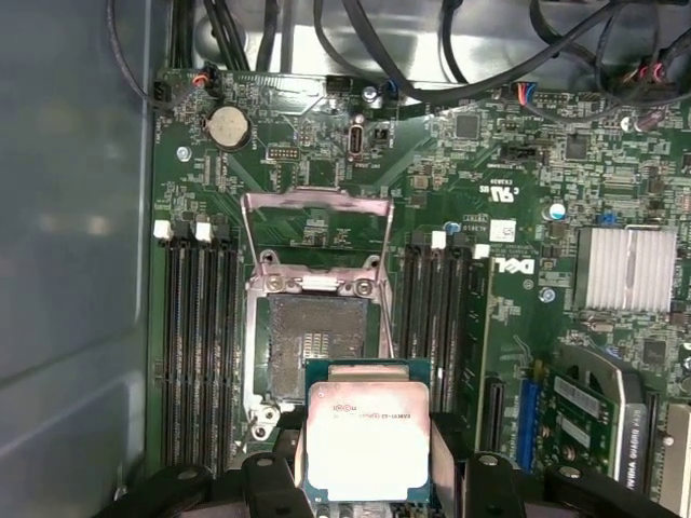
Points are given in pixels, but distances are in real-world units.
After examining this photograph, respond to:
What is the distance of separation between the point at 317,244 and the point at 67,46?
132 millimetres

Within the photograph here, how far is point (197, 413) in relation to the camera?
0.759ft

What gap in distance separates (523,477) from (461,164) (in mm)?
160

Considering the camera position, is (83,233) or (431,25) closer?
(83,233)

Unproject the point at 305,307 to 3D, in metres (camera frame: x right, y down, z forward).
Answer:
(-0.021, 0.022, 0.225)

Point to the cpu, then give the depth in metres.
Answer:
(368, 448), 0.145 metres

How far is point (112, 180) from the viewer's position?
192 mm

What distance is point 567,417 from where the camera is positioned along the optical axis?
190 mm

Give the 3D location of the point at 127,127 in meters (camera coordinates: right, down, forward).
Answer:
(-0.104, -0.065, 0.202)

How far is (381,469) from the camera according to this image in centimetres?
14.5

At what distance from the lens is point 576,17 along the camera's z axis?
9.19 inches

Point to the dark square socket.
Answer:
(313, 345)

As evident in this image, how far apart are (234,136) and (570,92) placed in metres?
0.177

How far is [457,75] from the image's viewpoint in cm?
22.5

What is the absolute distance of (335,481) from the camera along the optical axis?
14.6 cm

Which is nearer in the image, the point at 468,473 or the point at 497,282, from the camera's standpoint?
the point at 468,473

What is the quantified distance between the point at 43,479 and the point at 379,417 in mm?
129

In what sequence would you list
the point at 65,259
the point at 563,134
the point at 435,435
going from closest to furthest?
the point at 435,435 → the point at 65,259 → the point at 563,134

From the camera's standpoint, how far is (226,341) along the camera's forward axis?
0.228 meters
